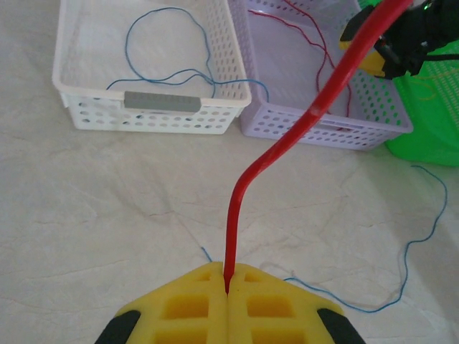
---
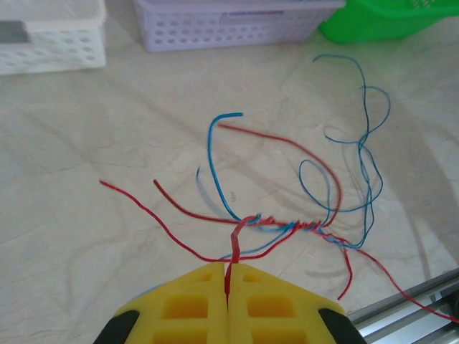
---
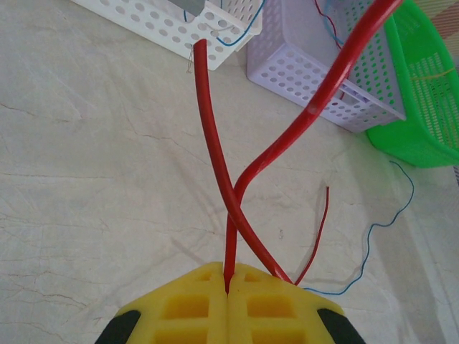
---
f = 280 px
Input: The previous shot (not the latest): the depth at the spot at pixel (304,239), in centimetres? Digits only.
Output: 33.6
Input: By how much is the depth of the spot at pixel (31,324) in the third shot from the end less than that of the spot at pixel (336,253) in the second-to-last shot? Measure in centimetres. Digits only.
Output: 9.8
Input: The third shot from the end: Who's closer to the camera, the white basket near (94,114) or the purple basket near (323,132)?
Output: white basket
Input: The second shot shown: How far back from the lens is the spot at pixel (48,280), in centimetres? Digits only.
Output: 25.7
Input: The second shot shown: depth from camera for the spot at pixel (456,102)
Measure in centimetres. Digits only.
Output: 47.8
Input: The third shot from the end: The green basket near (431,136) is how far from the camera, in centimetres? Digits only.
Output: 40.2
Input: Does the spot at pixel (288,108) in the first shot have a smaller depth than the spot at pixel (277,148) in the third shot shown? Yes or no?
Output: no
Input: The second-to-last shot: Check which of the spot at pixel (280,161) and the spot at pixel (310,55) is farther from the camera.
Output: spot at pixel (310,55)
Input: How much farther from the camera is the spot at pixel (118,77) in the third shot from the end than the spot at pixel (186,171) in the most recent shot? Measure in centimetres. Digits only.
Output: 10.5
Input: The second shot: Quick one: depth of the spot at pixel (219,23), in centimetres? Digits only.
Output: 31.8
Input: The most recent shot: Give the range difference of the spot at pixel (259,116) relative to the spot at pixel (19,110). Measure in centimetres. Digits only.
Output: 14.9
